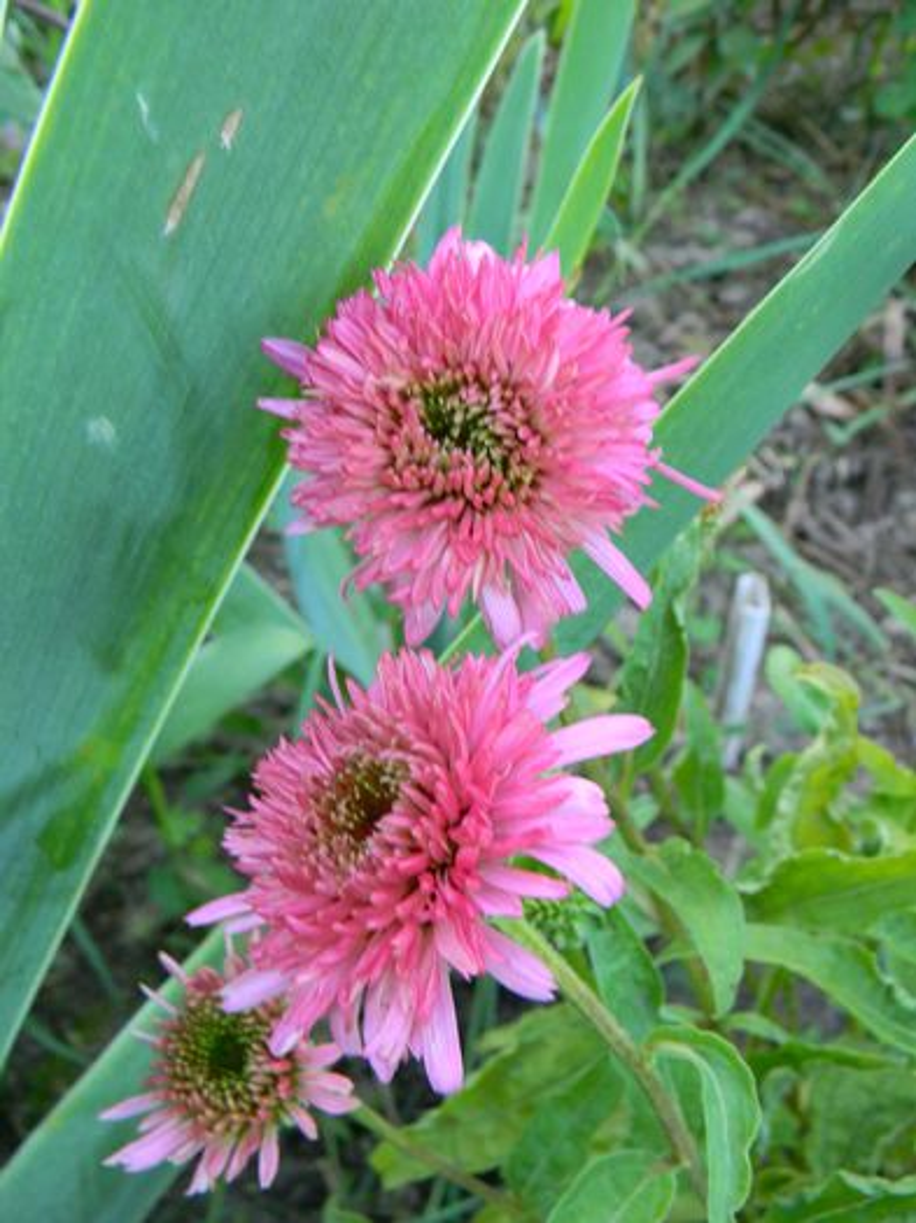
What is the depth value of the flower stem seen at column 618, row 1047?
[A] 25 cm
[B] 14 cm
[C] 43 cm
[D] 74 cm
[C]
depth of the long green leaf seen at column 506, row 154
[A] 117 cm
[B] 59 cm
[B]
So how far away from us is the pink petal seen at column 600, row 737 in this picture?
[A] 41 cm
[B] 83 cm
[A]
